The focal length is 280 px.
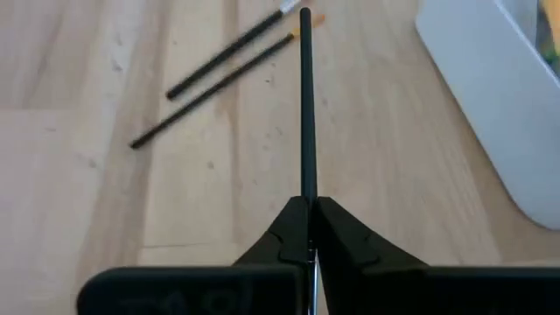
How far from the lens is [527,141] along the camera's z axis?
0.472 feet

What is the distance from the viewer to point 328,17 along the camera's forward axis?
0.695 ft

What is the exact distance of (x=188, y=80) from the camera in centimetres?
17.6

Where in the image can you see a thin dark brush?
(305, 105)

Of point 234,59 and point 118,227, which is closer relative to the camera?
point 118,227

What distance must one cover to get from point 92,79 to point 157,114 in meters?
0.048

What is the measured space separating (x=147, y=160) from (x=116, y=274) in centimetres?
13.0

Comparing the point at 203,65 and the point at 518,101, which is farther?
the point at 203,65

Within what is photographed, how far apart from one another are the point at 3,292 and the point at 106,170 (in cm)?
6.5

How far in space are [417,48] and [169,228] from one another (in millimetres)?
207

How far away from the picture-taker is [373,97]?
18.5cm

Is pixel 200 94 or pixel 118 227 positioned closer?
pixel 118 227

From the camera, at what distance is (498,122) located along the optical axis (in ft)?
0.518

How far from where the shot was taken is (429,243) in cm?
14.9

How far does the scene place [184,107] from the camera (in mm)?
168

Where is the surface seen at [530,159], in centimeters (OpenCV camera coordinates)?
(12.8, 0.0, 14.4)

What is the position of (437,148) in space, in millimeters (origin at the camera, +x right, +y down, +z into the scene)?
(97, -6, 174)

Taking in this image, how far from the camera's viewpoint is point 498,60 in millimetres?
151
